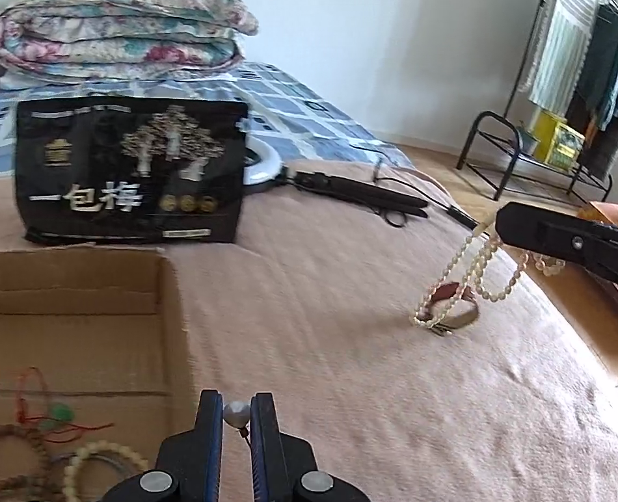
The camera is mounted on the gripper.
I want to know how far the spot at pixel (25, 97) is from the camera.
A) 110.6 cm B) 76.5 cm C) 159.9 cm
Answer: B
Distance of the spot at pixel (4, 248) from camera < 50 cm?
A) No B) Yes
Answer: B
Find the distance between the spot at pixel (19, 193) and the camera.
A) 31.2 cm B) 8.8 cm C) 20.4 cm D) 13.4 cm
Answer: A
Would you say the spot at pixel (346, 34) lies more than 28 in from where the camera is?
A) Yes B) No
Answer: A
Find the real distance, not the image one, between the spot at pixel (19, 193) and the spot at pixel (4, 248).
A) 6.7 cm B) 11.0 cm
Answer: A
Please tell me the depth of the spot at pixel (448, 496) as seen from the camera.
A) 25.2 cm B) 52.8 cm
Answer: A
